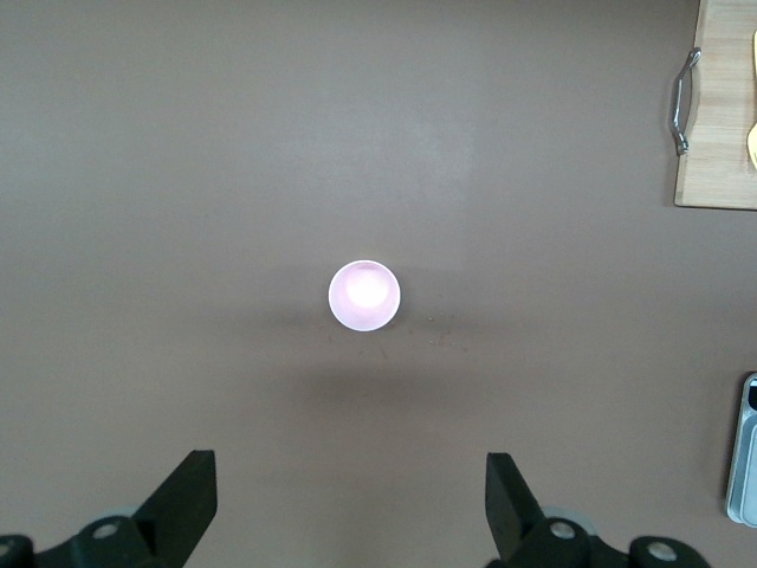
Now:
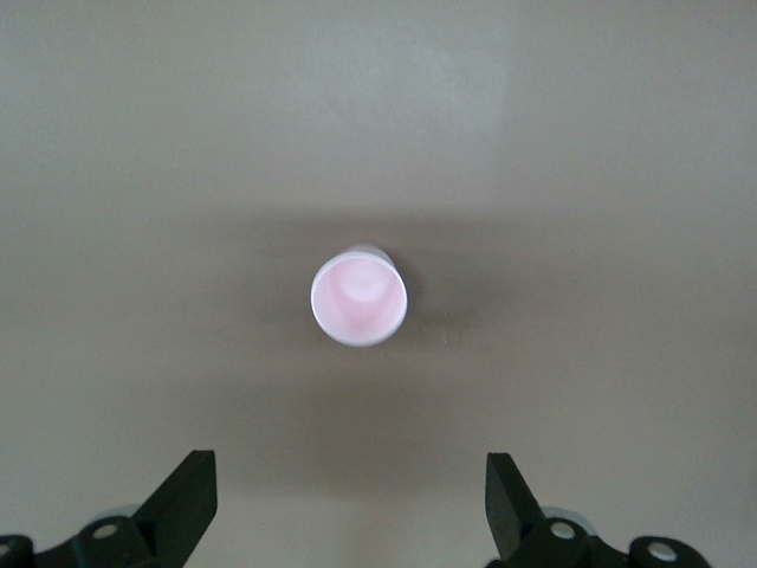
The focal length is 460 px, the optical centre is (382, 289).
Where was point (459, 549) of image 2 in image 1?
[445, 537]
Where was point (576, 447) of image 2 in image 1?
[541, 438]
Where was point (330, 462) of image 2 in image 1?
[334, 449]
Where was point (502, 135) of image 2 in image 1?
[470, 182]
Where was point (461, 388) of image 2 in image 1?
[444, 383]
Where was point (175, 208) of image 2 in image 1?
[224, 232]
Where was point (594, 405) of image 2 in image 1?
[553, 399]
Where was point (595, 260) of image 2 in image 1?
[545, 277]
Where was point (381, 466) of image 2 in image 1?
[377, 454]
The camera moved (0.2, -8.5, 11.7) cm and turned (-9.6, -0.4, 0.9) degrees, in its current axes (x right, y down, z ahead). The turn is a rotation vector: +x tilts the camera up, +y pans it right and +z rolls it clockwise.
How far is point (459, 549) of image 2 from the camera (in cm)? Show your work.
Match in image 1: (445, 537)
Lens distortion: small
Without the rotation = (445, 537) rotated by (9.6, 0.4, -0.9) degrees = (447, 444)
Shift in y = 444 - 549 = -105 px
Pixels from centre = 444 - 289 = 155 px
Depth = (focal length * move down - pixels from centre * move ahead) / shift = (460 * (-8.5) - 155 * 11.7) / (-105) = (-3910 - 1813.5) / (-105) = -5723.5 / (-105) = 54.5 cm
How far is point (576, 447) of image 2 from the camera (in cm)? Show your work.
Match in image 1: (541, 438)
Lens distortion: small
Without the rotation = (541, 438) rotated by (9.6, 0.4, -0.9) degrees = (540, 354)
Shift in y = 354 - 447 = -93 px
Pixels from centre = 354 - 289 = 65 px
Depth = (focal length * move down - pixels from centre * move ahead) / shift = (460 * (-8.5) - 65 * 11.7) / (-93) = (-3910 - 760.5) / (-93) = -4670.5 / (-93) = 50.2 cm
